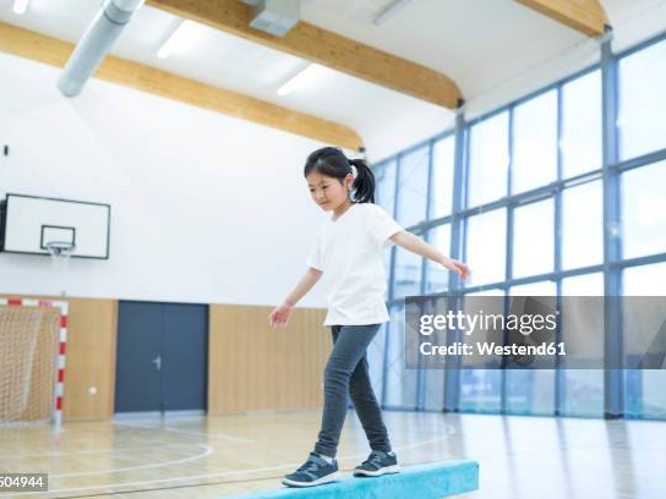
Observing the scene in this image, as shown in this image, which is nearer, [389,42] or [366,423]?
[366,423]

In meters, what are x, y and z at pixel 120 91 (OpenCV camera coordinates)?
(-3.35, -2.50, 10.86)

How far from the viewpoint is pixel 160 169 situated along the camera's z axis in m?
11.1

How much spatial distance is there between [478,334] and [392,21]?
4.76 m

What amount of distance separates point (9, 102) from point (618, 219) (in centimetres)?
852

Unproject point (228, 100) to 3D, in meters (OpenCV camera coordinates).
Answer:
(-1.81, -2.57, 11.87)

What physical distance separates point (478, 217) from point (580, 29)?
300 cm

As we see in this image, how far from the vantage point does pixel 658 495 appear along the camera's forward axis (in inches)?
108

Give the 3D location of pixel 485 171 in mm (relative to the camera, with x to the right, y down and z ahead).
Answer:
(2323, -1185, 10445)

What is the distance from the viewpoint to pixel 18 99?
1003 cm

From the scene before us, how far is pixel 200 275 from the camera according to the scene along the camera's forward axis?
11.3m

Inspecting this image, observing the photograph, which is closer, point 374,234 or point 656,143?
point 374,234

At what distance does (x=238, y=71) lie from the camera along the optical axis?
1109cm

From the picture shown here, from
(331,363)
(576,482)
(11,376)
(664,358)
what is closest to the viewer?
(331,363)

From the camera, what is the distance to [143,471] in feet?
12.8

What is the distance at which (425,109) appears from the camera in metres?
11.7

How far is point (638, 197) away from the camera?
8255mm

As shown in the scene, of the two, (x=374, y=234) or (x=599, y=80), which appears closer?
(x=374, y=234)

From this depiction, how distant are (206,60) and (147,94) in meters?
1.16

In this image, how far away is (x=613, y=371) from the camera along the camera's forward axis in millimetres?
8172

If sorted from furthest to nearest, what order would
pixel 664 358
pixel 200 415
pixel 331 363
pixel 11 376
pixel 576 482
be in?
1. pixel 200 415
2. pixel 11 376
3. pixel 664 358
4. pixel 576 482
5. pixel 331 363

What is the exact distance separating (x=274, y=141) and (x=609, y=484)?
9.96m

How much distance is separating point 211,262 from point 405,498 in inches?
365
